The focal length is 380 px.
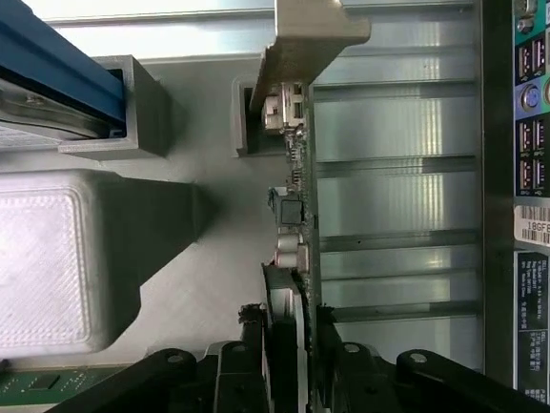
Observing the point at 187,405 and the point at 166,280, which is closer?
the point at 187,405

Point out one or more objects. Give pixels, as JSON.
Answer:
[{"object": "thin brown-and-black gpu card", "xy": [303, 196]}]

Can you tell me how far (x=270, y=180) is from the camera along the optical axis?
195 millimetres

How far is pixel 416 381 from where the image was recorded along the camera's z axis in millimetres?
95

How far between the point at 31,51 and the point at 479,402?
132mm

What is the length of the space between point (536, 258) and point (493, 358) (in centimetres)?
5.6

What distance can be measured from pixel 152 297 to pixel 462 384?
15.3 cm

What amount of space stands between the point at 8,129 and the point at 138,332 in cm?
12.2

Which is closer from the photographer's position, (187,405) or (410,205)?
(187,405)

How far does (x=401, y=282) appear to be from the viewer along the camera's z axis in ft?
0.672

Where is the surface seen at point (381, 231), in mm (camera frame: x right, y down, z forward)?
(57, 13, 203)

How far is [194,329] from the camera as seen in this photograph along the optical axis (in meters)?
0.198

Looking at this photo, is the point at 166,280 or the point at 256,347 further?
the point at 166,280

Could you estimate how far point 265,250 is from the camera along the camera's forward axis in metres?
0.197

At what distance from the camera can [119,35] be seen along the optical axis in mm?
194

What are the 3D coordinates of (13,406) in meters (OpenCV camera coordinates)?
(-0.120, 0.092, 0.166)

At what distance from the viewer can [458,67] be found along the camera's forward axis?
19.8 cm

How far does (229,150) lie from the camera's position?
0.194 metres
